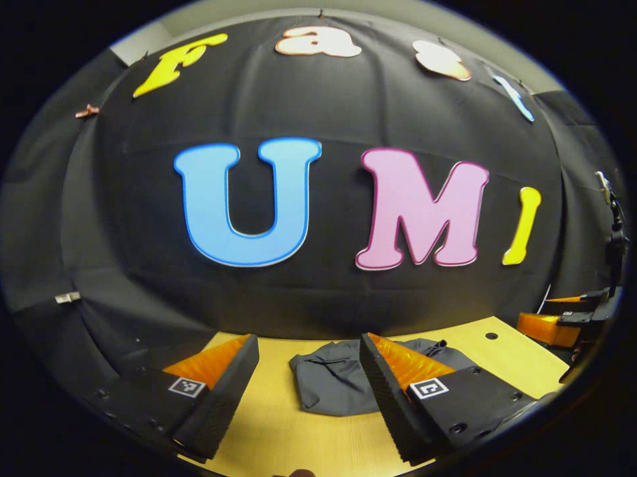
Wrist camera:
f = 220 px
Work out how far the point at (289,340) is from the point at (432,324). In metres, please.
Approximately 0.492 metres.

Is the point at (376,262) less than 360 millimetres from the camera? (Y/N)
N.

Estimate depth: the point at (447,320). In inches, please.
Approximately 23.4 inches.

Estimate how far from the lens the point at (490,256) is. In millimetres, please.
Approximately 495 millimetres.

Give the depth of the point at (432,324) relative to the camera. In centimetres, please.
Approximately 60.2 centimetres.

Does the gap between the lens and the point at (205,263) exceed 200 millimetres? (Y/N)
Y.

